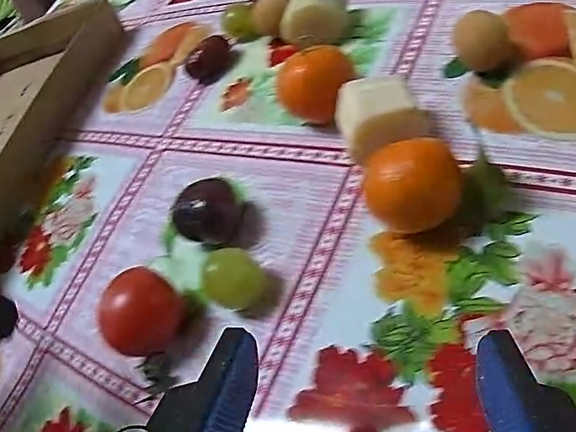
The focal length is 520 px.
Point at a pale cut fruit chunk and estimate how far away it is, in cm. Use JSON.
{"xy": [375, 111], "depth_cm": 18.8}
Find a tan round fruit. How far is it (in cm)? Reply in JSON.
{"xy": [482, 46], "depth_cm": 20.8}
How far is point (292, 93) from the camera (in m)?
0.218
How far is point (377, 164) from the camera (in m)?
0.171
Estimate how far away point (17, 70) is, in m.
0.414
